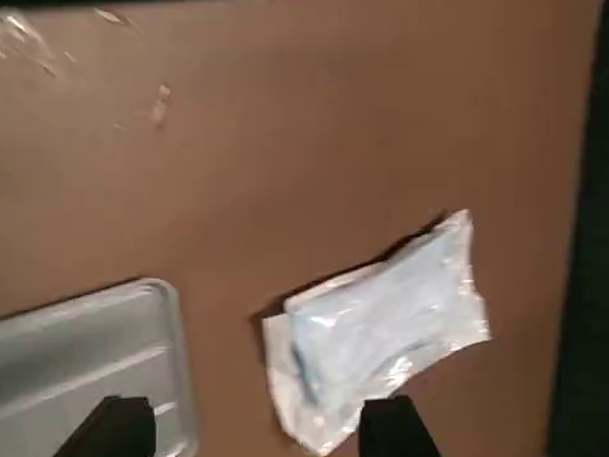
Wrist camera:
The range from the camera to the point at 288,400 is 0.389 meters.
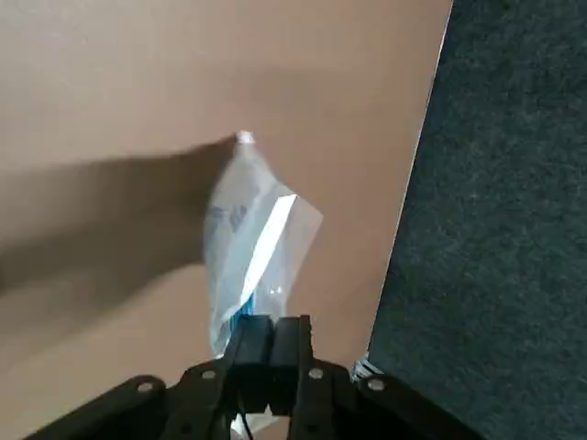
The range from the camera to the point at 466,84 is 0.567 meters.
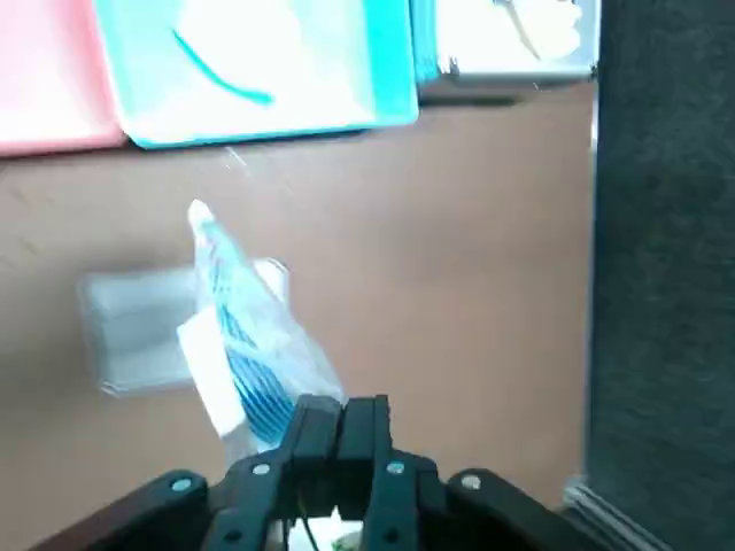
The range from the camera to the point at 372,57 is 0.587 meters.
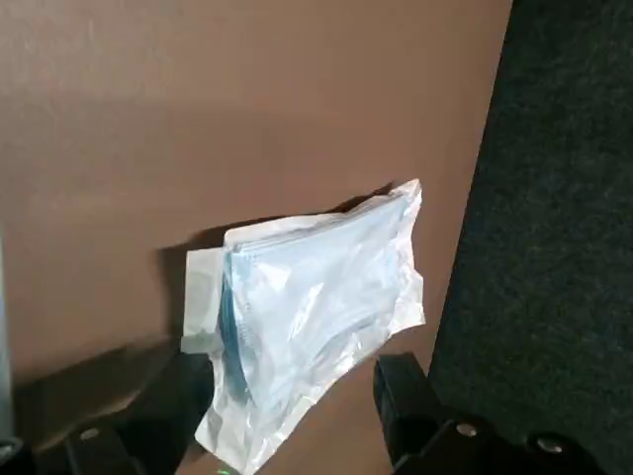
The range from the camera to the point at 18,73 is 0.112 meters.
